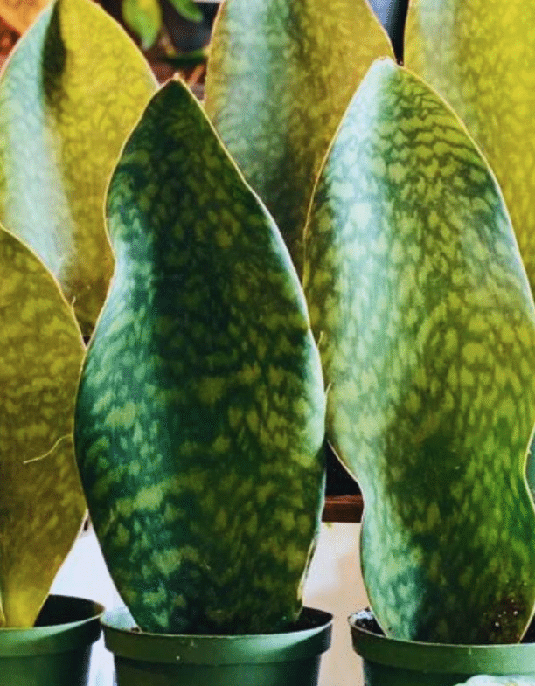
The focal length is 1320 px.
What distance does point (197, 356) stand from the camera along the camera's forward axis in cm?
45

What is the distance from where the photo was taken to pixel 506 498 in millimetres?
455

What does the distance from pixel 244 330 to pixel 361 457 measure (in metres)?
0.06

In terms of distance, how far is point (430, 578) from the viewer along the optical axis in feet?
1.56

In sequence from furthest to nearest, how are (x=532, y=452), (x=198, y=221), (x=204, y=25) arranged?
(x=204, y=25) → (x=532, y=452) → (x=198, y=221)

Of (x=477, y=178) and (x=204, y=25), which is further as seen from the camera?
(x=204, y=25)

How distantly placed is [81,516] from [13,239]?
111 mm

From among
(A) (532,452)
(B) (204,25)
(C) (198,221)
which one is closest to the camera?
(C) (198,221)

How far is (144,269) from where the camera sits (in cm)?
45

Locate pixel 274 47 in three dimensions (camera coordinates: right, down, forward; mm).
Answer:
(3, -125, 559)

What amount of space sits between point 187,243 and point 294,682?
0.53 feet

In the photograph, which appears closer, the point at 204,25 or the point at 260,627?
the point at 260,627

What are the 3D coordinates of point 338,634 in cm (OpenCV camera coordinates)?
(9, 38, 172)

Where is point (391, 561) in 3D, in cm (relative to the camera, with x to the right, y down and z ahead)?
(4, 8, 47)

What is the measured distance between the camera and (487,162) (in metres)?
0.47

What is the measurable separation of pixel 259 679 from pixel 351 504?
0.11m

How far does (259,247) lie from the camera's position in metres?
0.43

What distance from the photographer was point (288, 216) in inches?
22.3

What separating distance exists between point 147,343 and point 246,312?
4cm

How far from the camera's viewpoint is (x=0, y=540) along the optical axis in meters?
0.52

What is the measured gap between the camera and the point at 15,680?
497 millimetres

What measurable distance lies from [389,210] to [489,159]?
87 millimetres
